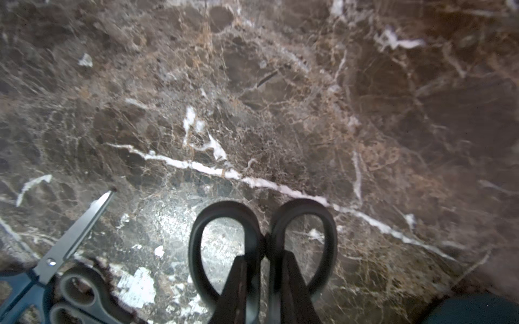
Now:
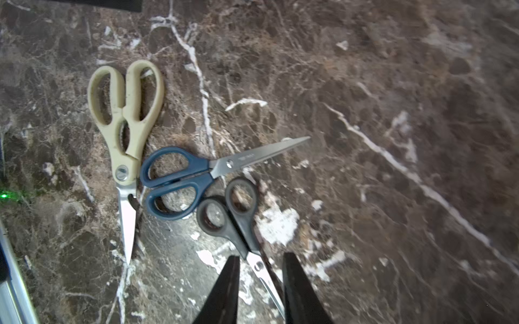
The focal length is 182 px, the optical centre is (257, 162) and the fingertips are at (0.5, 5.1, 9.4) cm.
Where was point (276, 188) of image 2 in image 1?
[114, 257]
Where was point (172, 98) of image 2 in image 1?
out of view
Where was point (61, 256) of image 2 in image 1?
out of view
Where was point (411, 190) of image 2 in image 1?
[237, 190]
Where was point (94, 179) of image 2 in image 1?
out of view
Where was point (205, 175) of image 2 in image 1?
[34, 288]
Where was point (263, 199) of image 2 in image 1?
[109, 273]
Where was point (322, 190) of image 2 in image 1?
[156, 235]
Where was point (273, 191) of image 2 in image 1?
[114, 261]
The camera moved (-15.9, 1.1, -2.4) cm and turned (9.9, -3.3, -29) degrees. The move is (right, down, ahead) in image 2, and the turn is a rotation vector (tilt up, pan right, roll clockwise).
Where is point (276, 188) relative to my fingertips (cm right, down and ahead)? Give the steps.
Same point in image 1: (114, 257)
Lens distortion: small
Corrected for the turn = (114, 257) rotated by (-9.9, 3.3, 29) degrees = (85, 209)
Parallax in x = 85 − 276 = -191 px
Pixels from centre = 85 − 257 = -172 px
Depth = (focal length × move right − pixels from centre × move ahead) / parallax = (182 × (-15.9) − (-172) × (-2.4)) / (-191) = (-2893.8 − 412.8) / (-191) = -3306.6 / (-191) = 17.3 cm
Right of the camera ≈ 1.8 cm
Down from the camera ≈ 2.3 cm
Offset = (right, down, depth) − fingertips = (1.8, 2.3, 17.3) − (0.5, 5.1, 9.4) = (1.3, -2.8, 7.9) cm
Between the fingers? no
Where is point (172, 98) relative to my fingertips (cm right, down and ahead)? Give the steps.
Same point in image 1: out of view, so can't triangulate
Depth by eye ≈ 19.7 cm
Right of the camera ≈ -9.2 cm
Down from the camera ≈ -6.5 cm
Offset = (right, down, depth) − fingertips = (-9.2, -6.5, 19.7) − (0.5, 5.1, 9.4) = (-9.7, -11.6, 10.3) cm
Between the fingers? no
